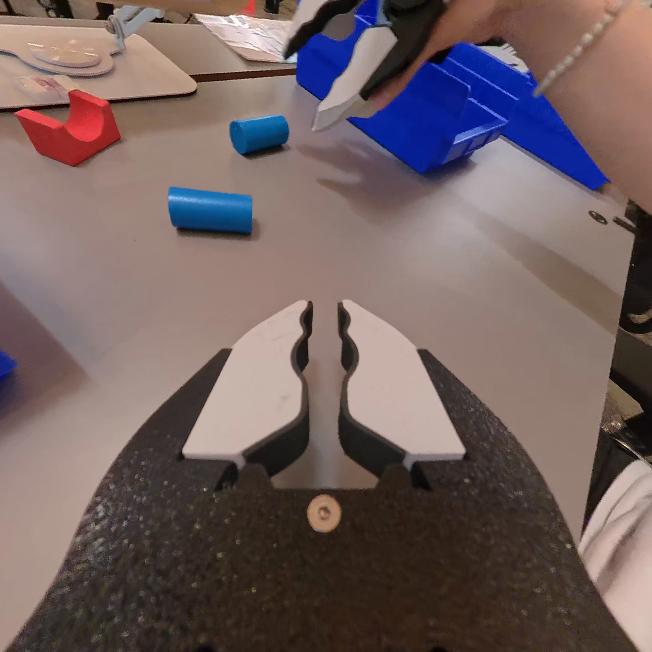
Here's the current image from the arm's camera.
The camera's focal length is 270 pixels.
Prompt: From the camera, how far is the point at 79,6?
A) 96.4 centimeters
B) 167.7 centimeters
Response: B

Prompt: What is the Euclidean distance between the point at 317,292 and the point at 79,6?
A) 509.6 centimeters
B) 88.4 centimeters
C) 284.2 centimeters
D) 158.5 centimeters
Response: C

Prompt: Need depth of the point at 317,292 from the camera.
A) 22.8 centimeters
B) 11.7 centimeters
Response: A

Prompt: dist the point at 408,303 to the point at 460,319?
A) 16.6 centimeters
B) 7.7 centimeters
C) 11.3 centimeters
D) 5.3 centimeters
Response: D

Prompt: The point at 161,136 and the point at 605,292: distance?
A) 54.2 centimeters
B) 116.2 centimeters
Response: A

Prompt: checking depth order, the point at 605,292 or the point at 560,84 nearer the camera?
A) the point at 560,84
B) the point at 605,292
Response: A

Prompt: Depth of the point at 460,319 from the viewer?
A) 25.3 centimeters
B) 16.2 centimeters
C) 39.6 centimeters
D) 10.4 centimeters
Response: A

